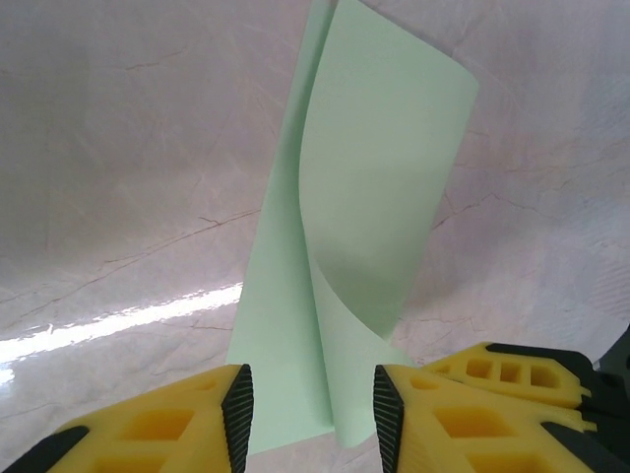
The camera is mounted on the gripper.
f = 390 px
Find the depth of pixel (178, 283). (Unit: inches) approximately 5.3 in
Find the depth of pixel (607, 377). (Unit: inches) approximately 5.9 in
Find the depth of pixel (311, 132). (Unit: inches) approximately 5.7 in
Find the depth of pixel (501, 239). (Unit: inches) approximately 9.9 in
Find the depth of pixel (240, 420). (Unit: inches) approximately 3.2 in
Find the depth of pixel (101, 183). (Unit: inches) approximately 4.4 in
